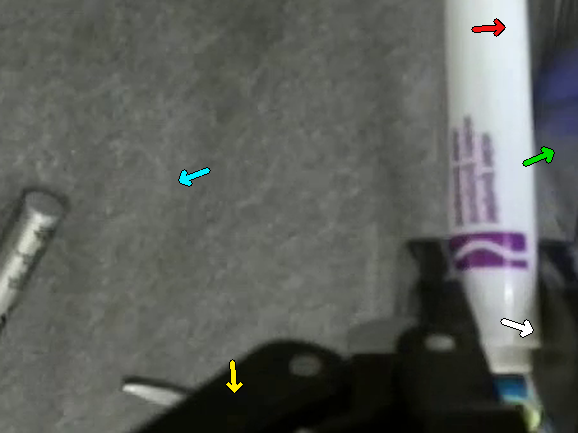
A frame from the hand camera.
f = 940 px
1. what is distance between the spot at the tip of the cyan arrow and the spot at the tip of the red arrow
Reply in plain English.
approx 18.4 centimetres
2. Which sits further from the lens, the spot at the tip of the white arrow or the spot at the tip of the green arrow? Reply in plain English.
The spot at the tip of the green arrow lies farther out.
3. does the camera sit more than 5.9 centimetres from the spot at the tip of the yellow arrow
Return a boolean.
true
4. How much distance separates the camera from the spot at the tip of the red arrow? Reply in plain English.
About 16.3 centimetres.
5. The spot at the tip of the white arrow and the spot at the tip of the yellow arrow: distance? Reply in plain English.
Just about 6.0 centimetres.
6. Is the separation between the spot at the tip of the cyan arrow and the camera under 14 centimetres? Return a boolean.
false
